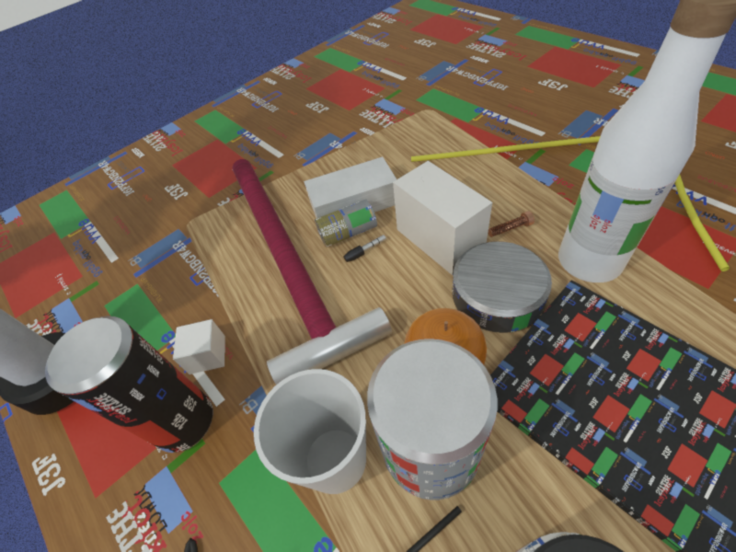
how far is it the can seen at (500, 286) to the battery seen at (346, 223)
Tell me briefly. I get 17.3 centimetres.
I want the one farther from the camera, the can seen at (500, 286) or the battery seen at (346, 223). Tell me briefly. The battery, I'd say.
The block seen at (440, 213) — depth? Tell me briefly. Roughly 38.3 centimetres from the viewpoint.
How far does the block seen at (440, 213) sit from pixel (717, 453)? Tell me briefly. Estimated: 26.8 centimetres.
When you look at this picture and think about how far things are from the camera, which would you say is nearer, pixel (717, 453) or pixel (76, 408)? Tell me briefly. Pixel (717, 453), by the look of it.
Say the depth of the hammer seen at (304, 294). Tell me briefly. Approximately 39.9 centimetres.
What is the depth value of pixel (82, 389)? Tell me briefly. Estimated at 24.5 centimetres.
